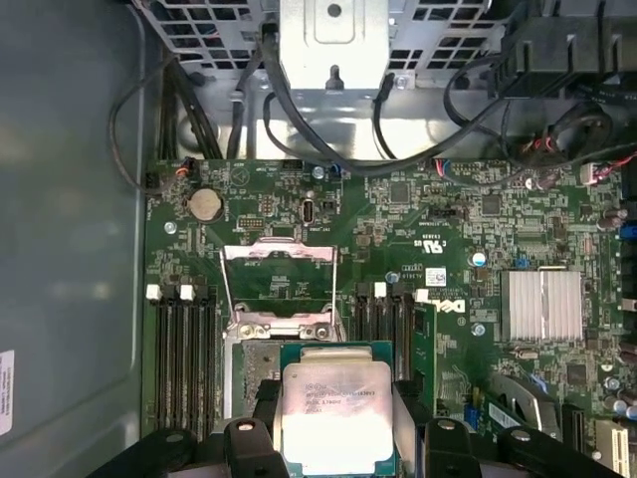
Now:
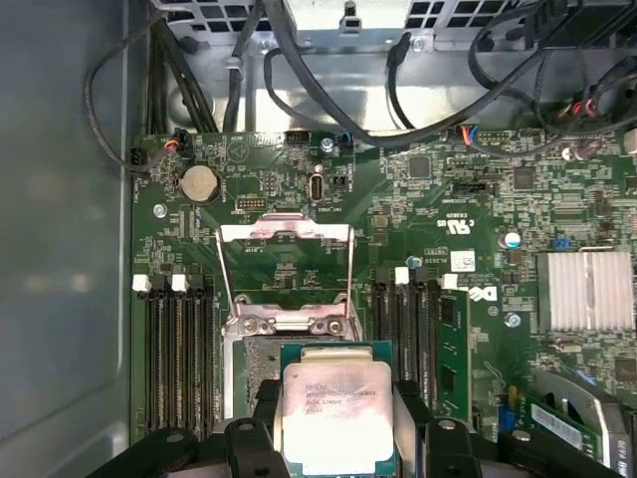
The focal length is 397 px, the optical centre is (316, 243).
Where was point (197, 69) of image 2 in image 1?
[205, 100]
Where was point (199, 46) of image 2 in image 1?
[207, 79]
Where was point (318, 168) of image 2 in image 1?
[309, 194]
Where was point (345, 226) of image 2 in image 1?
[331, 248]
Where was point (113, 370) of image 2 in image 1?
[127, 368]
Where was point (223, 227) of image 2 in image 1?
[226, 247]
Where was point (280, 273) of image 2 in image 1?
[275, 284]
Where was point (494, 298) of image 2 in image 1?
[462, 310]
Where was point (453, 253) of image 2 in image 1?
[427, 269]
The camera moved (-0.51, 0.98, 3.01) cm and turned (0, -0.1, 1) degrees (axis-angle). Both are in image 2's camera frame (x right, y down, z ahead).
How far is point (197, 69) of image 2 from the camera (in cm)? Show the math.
Same point in image 1: (205, 100)
Lens distortion: small
Corrected for the turn = (205, 100) rotated by (0, 0.1, -1) degrees = (203, 102)
Shift in y = 102 − 69 = 33 px
Pixels from centre = 102 − 243 = -141 px
Depth = (focal length × move down − pixels from centre × move ahead) / shift = (397 × 0.98 − (-141) × 3.01) / 33 = (389.06 − (-424.41)) / 33 = 813.47 / 33 = 24.7 cm
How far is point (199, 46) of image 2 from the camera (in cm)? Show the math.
Same point in image 1: (207, 79)
Lens distortion: small
Corrected for the turn = (207, 79) rotated by (0, 0.1, -1) degrees = (205, 81)
Shift in y = 81 − 46 = 35 px
Pixels from centre = 81 − 243 = -162 px
Depth = (focal length × move down − pixels from centre × move ahead) / shift = (397 × 0.98 − (-162) × 3.01) / 35 = (389.06 − (-487.62)) / 35 = 876.68 / 35 = 25.0 cm
